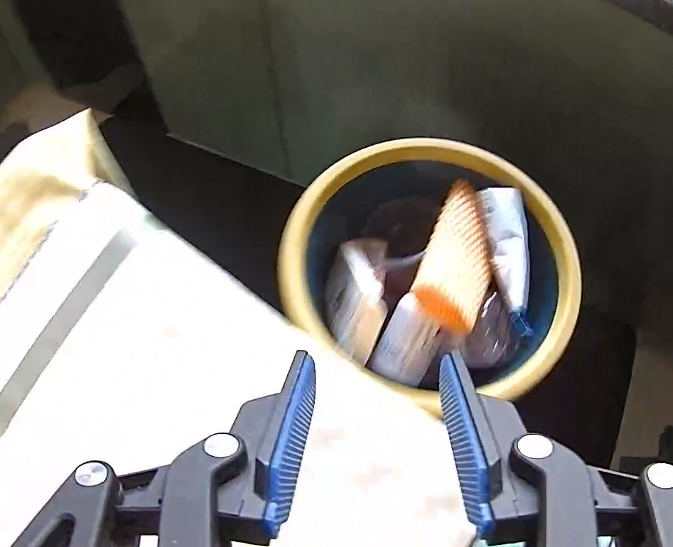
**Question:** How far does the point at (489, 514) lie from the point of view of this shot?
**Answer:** Estimated at 2.5 inches.

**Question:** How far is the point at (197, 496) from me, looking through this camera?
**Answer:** Approximately 2.5 inches.

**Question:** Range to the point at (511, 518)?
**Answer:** I'd estimate 2.4 inches.

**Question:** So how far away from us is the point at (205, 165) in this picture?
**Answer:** I'd say 44.2 inches.

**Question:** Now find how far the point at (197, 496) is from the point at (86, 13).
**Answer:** The distance is about 45.7 inches.

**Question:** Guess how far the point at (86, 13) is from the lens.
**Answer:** 31.6 inches or so.

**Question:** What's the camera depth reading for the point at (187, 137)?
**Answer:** The camera is 43.9 inches from the point at (187, 137).

